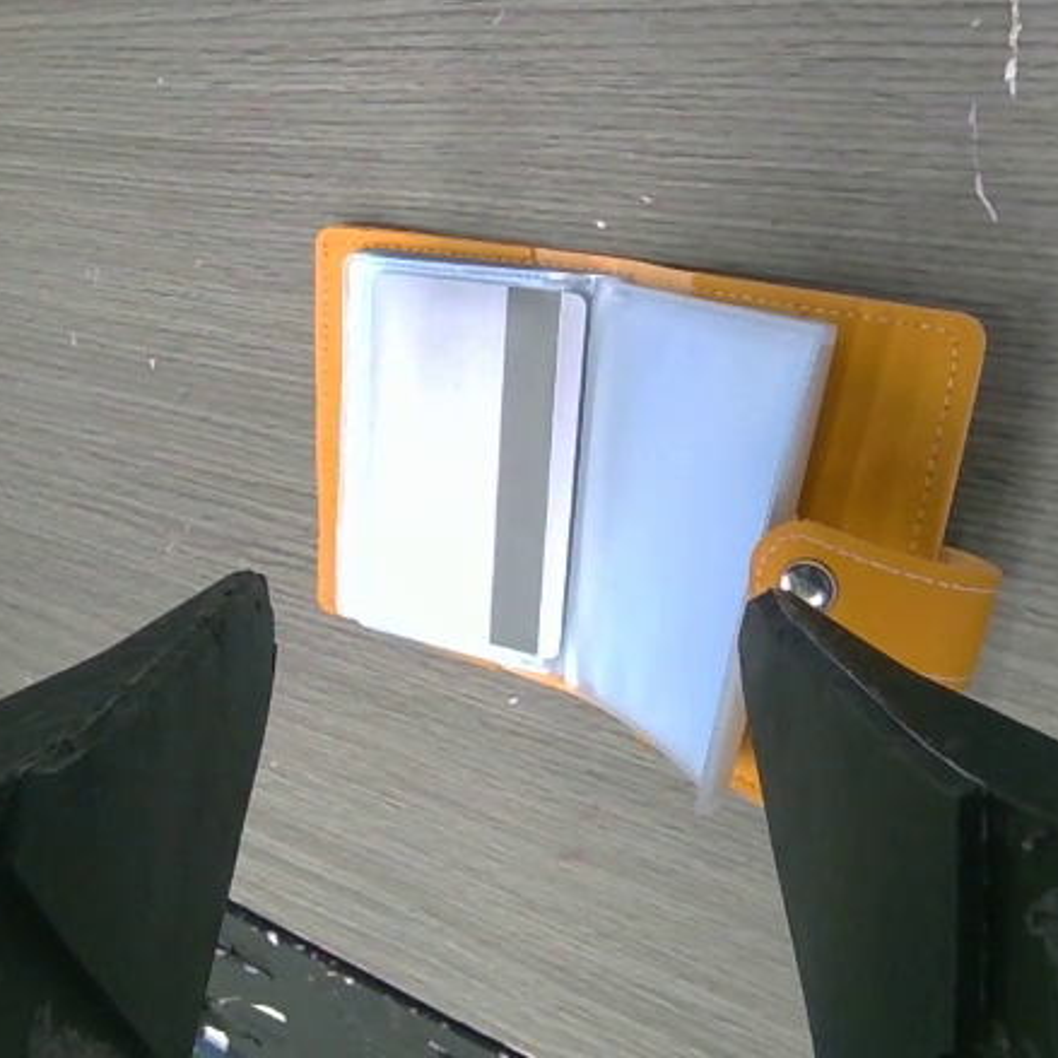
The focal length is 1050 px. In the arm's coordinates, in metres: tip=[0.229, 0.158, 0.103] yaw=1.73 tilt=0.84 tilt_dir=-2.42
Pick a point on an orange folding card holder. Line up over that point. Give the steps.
Orange folding card holder: pixel (914, 589)
Going straight down, the gripper lands at: (685, 511)
Error right in the picture ~ 0.047 m
Error up in the picture ~ -0.004 m
Picture right, in the arm's axes = (cos(yaw), sin(yaw)) = (cos(1.73), sin(1.73)) = (-0.159, 0.987)
Picture up, in the arm's axes = (-sin(yaw), cos(yaw)) = (-0.987, -0.159)
Move = error right * picture right + error up * picture up = 0.047 * (-0.159, 0.987) + (-0.004) * (-0.987, -0.159) = (-0.004, 0.047) m
Target = tip + move = (0.229, 0.158) + (-0.004, 0.047) = (0.225, 0.205) m
Distance to move = sqrt((-0.004)**2 + 0.047**2) = 0.047 m
Already lined up (within 0.02 m)? 0.047 >= 0.02, so no
